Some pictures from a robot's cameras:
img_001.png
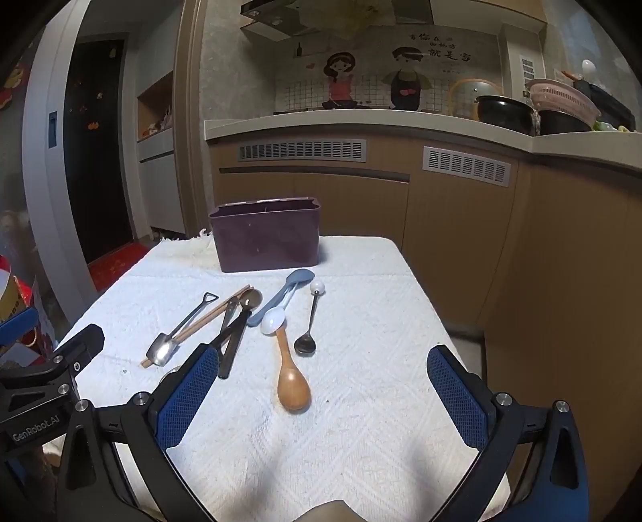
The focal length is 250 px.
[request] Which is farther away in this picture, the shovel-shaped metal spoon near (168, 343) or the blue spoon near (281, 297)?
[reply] the blue spoon
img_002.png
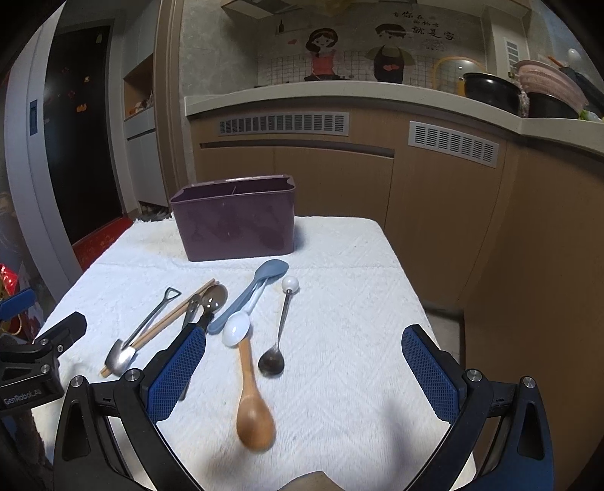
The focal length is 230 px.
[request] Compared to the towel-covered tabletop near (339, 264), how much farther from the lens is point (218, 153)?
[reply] 603mm
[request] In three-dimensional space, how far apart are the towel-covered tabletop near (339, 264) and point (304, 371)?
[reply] 179mm
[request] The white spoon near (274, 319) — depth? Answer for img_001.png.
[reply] 303mm
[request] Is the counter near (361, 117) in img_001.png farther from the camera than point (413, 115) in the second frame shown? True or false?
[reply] true
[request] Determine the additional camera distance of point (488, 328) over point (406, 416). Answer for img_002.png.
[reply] 396mm
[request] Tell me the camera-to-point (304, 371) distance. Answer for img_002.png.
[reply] 202mm
